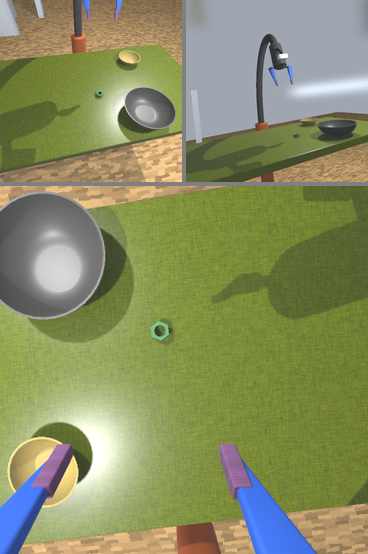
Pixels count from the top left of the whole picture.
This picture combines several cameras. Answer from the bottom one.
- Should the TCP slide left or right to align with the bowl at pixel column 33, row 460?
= left
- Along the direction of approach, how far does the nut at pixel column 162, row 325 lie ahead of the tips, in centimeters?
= 26.1
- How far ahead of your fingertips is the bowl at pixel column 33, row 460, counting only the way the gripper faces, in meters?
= 0.198
